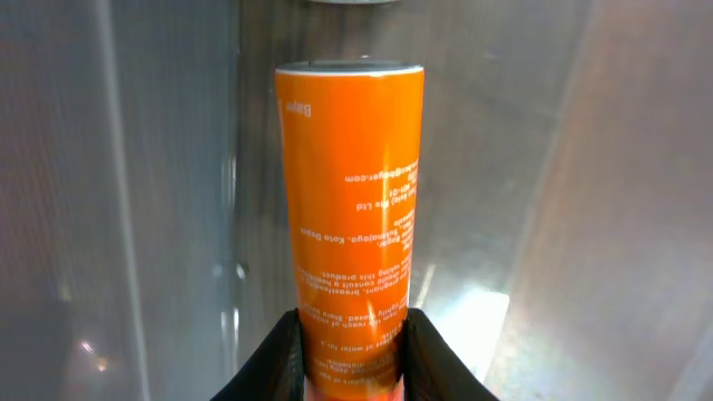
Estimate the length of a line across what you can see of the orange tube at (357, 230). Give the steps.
Real size ≈ 2.6 cm
Edges: (291, 230), (412, 230)
Apparent size = 412 - 291 = 121 px
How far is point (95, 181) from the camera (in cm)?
12.3
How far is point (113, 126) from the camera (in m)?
0.118
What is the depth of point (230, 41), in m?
0.111
